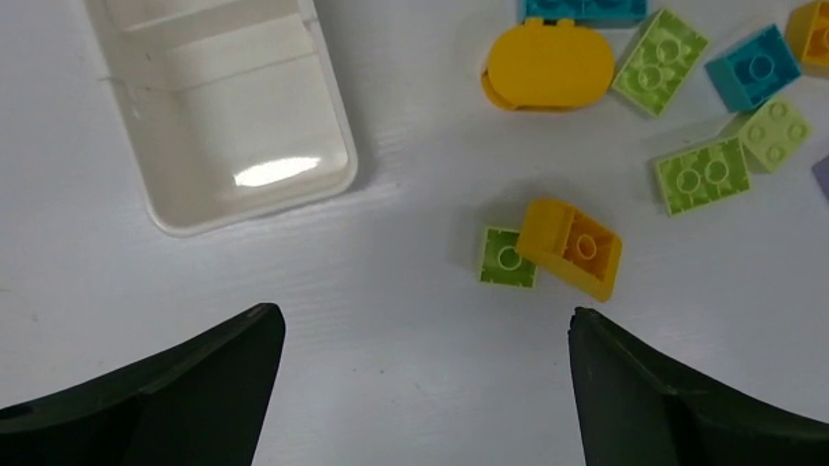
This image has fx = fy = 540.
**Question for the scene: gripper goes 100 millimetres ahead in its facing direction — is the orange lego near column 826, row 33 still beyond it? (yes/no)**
Yes

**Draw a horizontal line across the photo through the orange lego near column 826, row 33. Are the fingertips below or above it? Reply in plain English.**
The fingertips appear below the orange lego near column 826, row 33 in the photo.

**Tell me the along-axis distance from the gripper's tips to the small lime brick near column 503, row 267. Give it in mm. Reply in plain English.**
98 millimetres along the approach axis.

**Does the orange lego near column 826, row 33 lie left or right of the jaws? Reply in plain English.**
The answer is right.

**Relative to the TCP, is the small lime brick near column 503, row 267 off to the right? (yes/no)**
Yes

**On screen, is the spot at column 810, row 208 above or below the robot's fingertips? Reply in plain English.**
The spot at column 810, row 208 appears above the robot's fingertips in the camera image.

